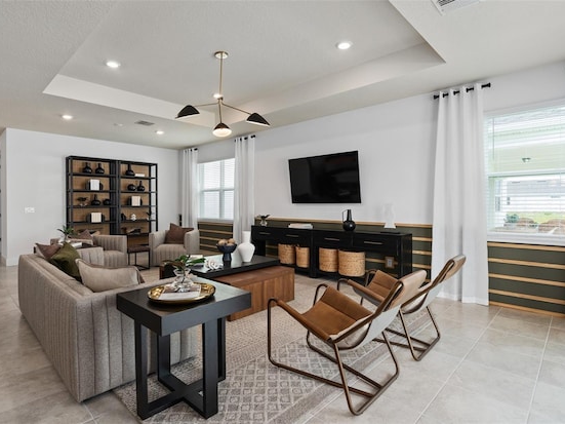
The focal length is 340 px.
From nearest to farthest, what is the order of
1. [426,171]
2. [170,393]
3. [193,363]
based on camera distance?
[170,393] → [193,363] → [426,171]

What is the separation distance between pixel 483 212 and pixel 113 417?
160 inches

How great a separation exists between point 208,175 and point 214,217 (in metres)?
1.05

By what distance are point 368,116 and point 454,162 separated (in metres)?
1.48

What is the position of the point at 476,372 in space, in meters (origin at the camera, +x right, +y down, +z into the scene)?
(1.40, 1.16, 2.46)

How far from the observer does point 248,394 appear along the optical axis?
2126mm

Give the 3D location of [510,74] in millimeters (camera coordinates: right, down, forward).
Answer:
(2600, -1573, 3907)

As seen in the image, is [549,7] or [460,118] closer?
[549,7]

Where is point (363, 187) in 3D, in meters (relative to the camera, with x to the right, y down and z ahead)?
(1.24, -0.38, 5.17)

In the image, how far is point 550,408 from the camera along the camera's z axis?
2.05 metres

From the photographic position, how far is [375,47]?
3.74 m

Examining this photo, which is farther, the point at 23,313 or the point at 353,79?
the point at 353,79

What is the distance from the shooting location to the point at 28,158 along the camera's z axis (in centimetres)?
640

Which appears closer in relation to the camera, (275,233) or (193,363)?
(193,363)

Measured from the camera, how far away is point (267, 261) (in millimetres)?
4164

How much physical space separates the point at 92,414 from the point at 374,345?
2.12 metres

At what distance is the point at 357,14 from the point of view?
307cm

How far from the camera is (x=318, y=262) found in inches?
213

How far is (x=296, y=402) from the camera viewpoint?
2046 millimetres

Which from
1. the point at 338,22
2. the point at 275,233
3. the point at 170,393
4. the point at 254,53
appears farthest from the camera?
the point at 275,233

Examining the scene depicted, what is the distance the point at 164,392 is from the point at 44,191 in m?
6.23

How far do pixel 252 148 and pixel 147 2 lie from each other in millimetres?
4021

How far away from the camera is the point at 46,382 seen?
2249 mm
